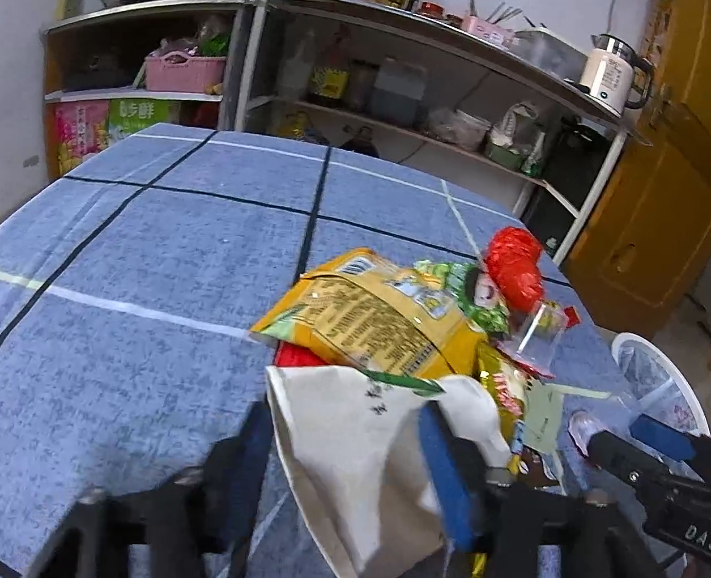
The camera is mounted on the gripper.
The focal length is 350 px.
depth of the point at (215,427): 13 centimeters.
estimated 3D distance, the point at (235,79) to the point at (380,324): 81 centimeters.
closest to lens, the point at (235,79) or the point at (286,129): The point at (235,79).
